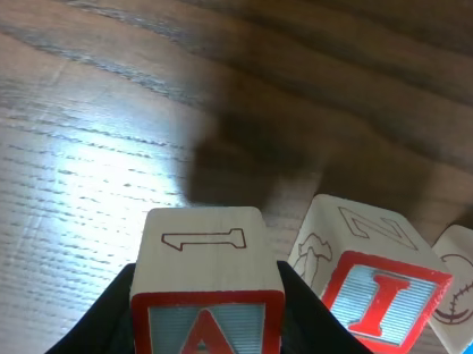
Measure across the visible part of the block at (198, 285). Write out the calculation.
True size ≈ 3.0 cm
Opposite edges: (133, 285), (281, 285)
Size in pixels = 281 - 133 = 148 px
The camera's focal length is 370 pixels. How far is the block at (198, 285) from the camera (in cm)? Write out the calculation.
Depth = focal length · true size / size in pixels = 370 · 3.0 / 148 = 7.5 cm
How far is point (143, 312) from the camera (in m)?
0.073
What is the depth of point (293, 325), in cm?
7.0
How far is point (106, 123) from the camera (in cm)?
11.6
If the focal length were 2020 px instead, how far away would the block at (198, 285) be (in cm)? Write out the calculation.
Depth = focal length · true size / size in pixels = 2020 · 3.0 / 148 = 40.9 cm
